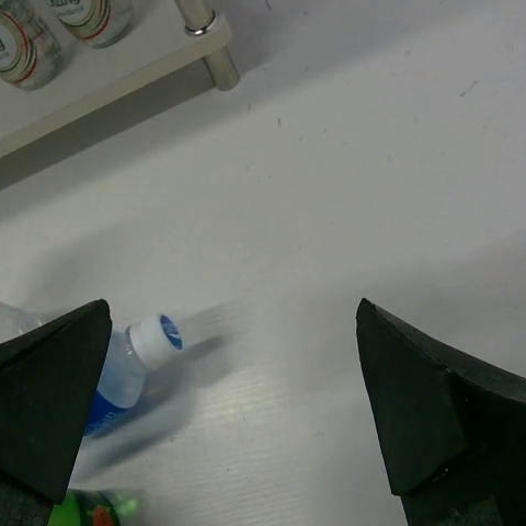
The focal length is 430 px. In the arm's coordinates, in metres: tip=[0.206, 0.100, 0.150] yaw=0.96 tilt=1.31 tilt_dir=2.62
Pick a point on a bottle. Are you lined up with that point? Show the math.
Bottle: pixel (4, 32)
Spot straight below the gripper: (312, 378)
Offset right in the image ≈ -0.209 m
Offset up in the image ≈ 0.260 m
Image right, in the arm's axes = (cos(yaw), sin(yaw)) = (cos(0.96), sin(0.96)) = (0.574, 0.819)
Image up, in the arm's axes = (-sin(yaw), cos(yaw)) = (-0.819, 0.574)
Move = offset right × image right + offset up × image up = -0.209 × (0.574, 0.819) + 0.260 × (-0.819, 0.574) = (-0.333, -0.022) m
Target = tip + move = (0.206, 0.100) + (-0.333, -0.022) = (-0.127, 0.078) m
Distance to move = √((-0.333)² + (-0.022)²) = 0.334 m
Lined up (within 0.02 m)? 0.334 ≥ 0.02, so no
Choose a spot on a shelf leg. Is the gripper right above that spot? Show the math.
Shelf leg: pixel (197, 15)
Spot straight below the gripper: (312, 378)
Offset right in the image ≈ -0.061 m
Offset up in the image ≈ 0.271 m
Image right, in the arm's axes = (cos(yaw), sin(yaw)) = (cos(0.96), sin(0.96)) = (0.574, 0.819)
Image up, in the arm's axes = (-sin(yaw), cos(yaw)) = (-0.819, 0.574)
Move = offset right × image right + offset up × image up = -0.061 × (0.574, 0.819) + 0.271 × (-0.819, 0.574) = (-0.257, 0.106) m
Target = tip + move = (0.206, 0.100) + (-0.257, 0.106) = (-0.051, 0.206) m
Distance to move = √((-0.257)² + 0.106²) = 0.278 m
Lined up (within 0.02 m)? 0.278 ≥ 0.02, so no
